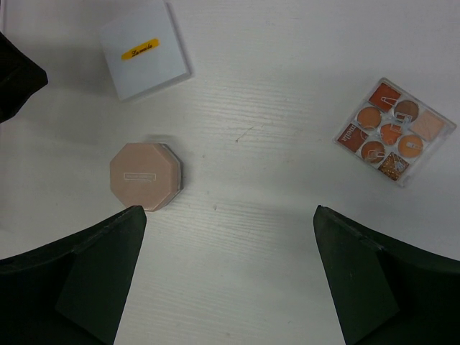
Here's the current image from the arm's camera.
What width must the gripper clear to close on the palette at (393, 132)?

approximately 0.070 m

